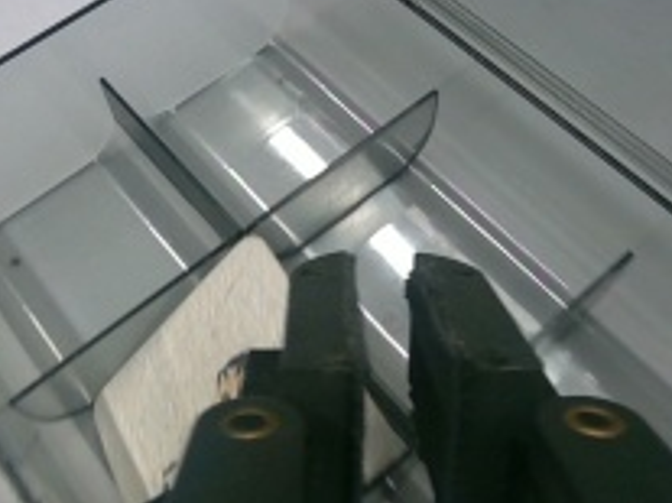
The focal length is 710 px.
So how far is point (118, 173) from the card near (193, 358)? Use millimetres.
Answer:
74 mm
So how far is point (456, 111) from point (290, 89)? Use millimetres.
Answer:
48 mm
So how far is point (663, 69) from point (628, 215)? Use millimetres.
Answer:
51 mm
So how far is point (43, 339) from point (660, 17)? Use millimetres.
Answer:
195 mm
